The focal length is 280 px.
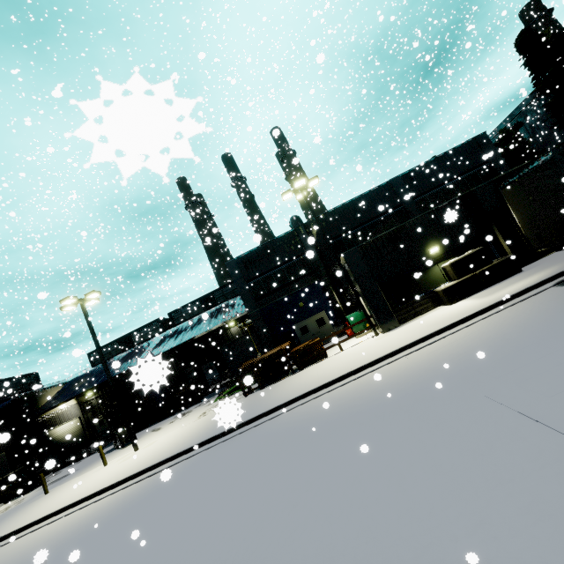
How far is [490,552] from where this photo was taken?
9.64 feet

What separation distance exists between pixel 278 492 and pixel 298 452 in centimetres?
141

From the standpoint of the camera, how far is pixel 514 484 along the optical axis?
358 cm

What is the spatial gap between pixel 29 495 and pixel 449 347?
95.8 ft

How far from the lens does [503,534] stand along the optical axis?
3057 millimetres

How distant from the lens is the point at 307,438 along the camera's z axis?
7805 millimetres

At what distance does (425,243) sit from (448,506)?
1452 cm

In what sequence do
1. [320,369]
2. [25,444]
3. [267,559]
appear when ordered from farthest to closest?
[25,444]
[320,369]
[267,559]

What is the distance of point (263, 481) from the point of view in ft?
21.8

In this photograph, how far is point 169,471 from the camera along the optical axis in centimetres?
475

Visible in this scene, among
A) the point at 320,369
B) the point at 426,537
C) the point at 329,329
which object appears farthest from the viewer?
the point at 329,329

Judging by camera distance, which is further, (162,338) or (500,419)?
(162,338)

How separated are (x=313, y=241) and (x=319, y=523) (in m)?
4.98

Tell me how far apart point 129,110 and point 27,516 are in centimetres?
2090

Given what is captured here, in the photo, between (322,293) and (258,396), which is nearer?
(258,396)

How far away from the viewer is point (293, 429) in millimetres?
8891

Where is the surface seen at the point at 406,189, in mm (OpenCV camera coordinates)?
(10668, -7878, 24125)

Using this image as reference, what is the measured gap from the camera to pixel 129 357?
3048 centimetres

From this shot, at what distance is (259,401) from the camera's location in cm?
1382

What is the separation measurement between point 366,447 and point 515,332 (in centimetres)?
607

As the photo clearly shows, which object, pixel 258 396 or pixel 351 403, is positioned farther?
pixel 258 396

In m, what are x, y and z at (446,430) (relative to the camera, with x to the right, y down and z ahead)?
(3.06, 2.77, 5.26)

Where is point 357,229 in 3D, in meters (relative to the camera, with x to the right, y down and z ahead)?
(6.55, -4.56, 24.50)
